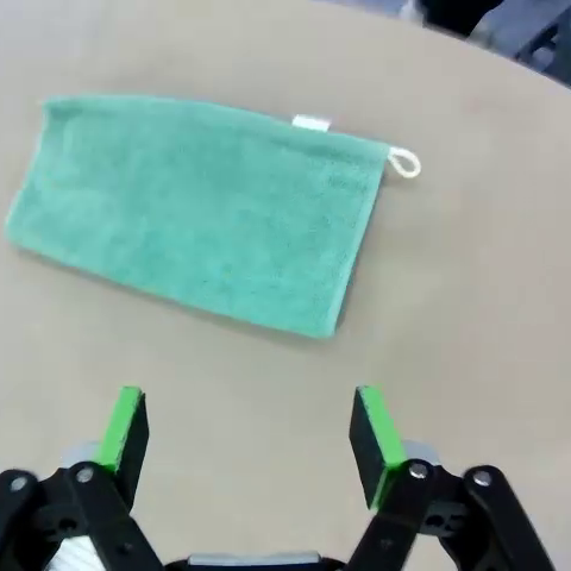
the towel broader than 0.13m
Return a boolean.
true

